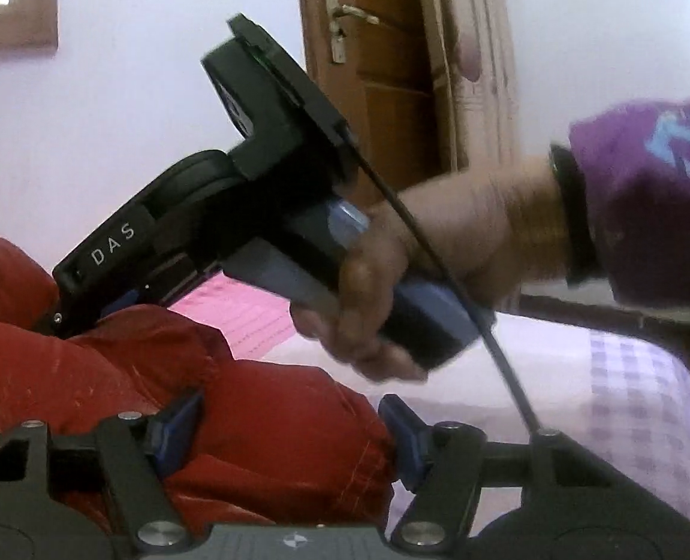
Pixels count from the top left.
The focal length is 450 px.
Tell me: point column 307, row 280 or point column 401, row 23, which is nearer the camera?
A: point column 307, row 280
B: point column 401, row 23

A

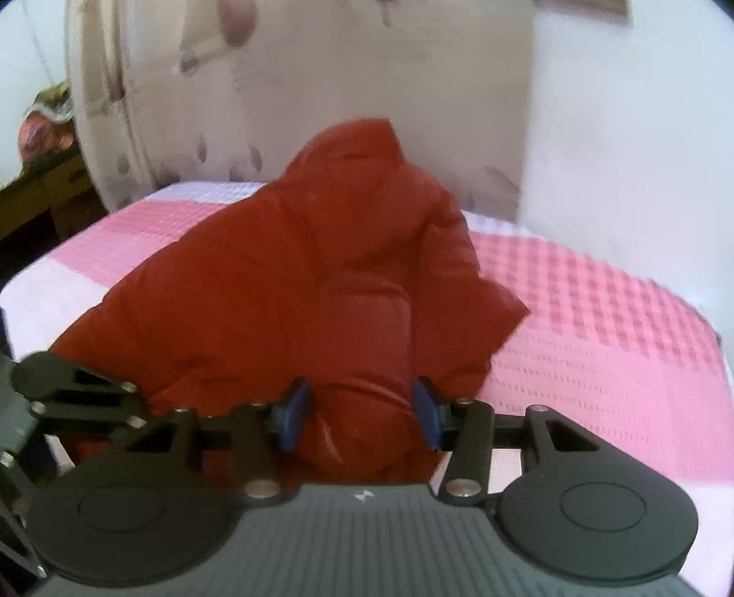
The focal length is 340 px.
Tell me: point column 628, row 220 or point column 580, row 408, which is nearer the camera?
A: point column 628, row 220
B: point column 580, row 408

B

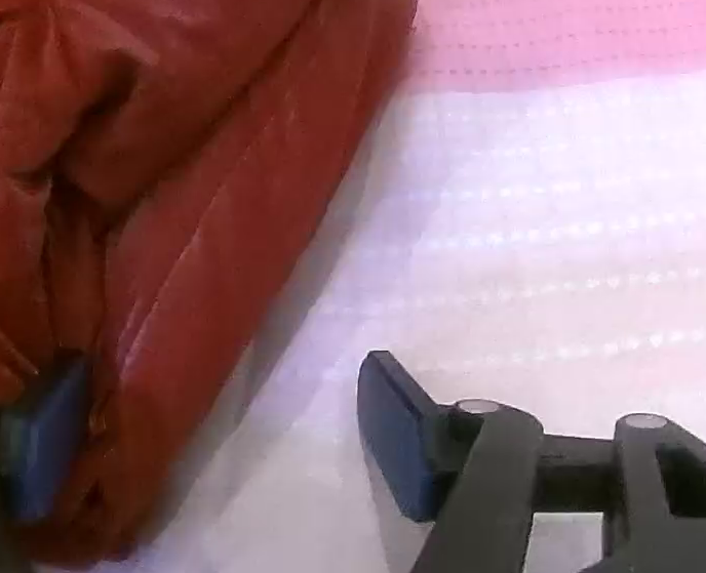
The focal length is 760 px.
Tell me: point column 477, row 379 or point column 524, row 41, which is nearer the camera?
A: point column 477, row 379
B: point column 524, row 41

A

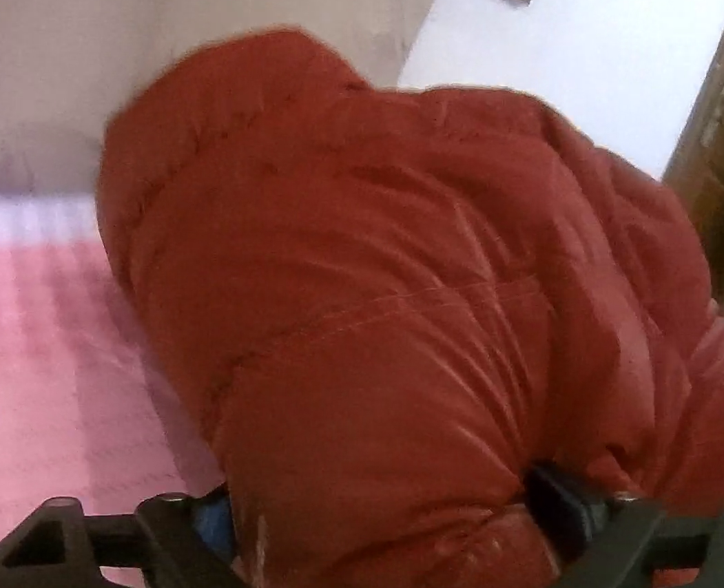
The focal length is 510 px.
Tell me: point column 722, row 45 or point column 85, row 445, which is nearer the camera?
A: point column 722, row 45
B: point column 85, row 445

B

